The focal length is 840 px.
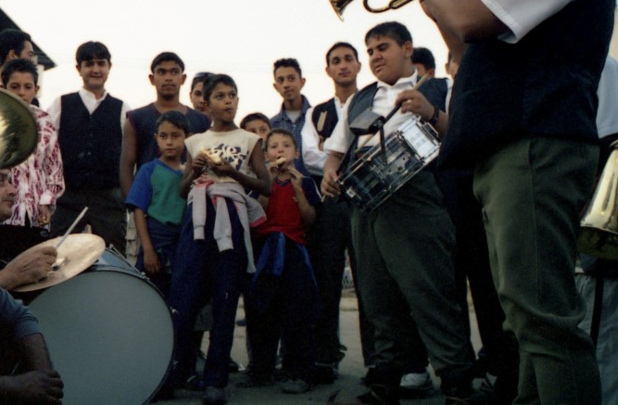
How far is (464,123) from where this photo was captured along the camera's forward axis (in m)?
2.82

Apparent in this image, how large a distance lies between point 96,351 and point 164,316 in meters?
0.37

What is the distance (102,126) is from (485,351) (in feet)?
9.25

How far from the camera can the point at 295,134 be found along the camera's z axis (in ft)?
21.0

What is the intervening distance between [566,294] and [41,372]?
5.37 feet

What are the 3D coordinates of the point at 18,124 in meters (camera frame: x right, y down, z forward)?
(-0.78, -0.21, 2.19)

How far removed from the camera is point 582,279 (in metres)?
3.91

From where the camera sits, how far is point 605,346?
12.3 feet

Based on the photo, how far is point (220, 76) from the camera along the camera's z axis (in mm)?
5257

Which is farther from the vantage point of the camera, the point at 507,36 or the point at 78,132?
the point at 78,132

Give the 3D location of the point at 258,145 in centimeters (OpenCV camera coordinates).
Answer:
(-31, -35, 512)

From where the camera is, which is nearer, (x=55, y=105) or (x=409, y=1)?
(x=409, y=1)

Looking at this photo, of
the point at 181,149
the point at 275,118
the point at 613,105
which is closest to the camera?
the point at 613,105

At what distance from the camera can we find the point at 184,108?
5.90m

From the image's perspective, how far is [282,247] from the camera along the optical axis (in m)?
5.20

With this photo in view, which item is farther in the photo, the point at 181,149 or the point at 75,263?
the point at 181,149

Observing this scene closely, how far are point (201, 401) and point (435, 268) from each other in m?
1.50

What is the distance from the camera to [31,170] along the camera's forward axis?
177 inches

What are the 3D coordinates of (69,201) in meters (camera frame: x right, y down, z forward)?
(-1.57, 0.00, 5.43)

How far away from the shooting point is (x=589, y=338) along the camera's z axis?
2639 millimetres

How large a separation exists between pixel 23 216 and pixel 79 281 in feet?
3.58

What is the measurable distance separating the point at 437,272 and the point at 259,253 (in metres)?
1.38

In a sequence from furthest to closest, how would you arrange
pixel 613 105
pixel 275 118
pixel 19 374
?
pixel 275 118 > pixel 613 105 > pixel 19 374
